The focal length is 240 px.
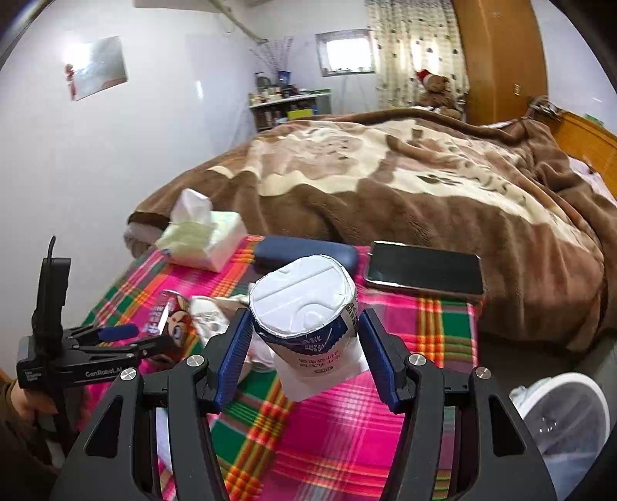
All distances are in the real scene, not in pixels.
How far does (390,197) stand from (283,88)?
7.585 ft

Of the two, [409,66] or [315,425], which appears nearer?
[315,425]

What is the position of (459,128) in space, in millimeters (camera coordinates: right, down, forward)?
(870, -705, 961)

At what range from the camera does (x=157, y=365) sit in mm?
229

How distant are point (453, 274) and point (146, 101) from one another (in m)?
1.74

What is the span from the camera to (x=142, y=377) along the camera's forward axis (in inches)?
2.57

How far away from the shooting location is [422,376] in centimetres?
6.8

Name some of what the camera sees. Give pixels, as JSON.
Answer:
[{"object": "brown blanket", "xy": [385, 185]}]

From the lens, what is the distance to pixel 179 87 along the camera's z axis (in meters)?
1.22

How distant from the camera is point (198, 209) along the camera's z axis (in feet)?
1.07

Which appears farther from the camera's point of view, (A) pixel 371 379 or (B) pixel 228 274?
(B) pixel 228 274

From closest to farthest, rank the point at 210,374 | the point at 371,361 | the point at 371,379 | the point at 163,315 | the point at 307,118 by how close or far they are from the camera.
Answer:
1. the point at 210,374
2. the point at 371,361
3. the point at 371,379
4. the point at 163,315
5. the point at 307,118

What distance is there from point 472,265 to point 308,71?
262.7cm

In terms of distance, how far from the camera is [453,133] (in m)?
0.94

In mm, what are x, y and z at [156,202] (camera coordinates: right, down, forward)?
(-467, -173, 648)

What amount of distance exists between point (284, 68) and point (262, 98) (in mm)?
473

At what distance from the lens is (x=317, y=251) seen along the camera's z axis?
304mm

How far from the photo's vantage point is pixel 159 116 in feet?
3.84
